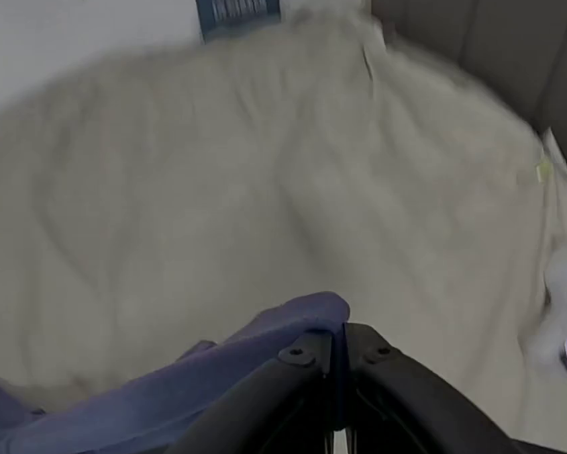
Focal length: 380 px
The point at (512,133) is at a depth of 0.37 m.
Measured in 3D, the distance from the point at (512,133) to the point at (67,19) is 0.79 m.
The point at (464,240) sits 0.34 m from the camera.
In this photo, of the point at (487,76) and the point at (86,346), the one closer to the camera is the point at (86,346).
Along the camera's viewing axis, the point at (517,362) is 0.27 m out.
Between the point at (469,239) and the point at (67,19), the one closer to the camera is the point at (469,239).
